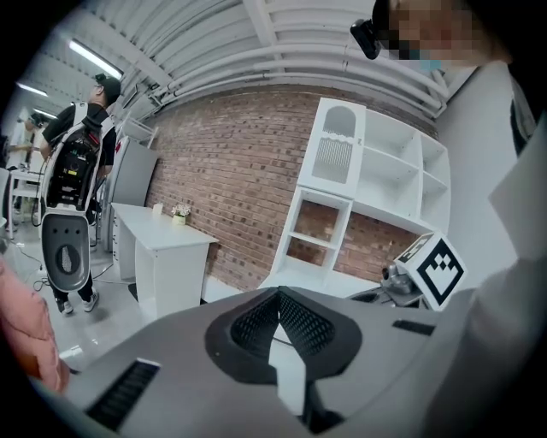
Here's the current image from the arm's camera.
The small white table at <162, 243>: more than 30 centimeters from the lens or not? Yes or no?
yes

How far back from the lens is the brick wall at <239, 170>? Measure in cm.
approximately 109.3 centimeters

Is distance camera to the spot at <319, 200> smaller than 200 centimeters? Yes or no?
yes

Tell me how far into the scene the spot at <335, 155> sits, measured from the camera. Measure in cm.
approximately 60.0 centimeters

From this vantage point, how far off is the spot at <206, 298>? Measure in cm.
approximately 109.4 centimeters

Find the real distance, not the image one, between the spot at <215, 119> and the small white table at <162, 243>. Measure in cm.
approximately 148.0 centimeters

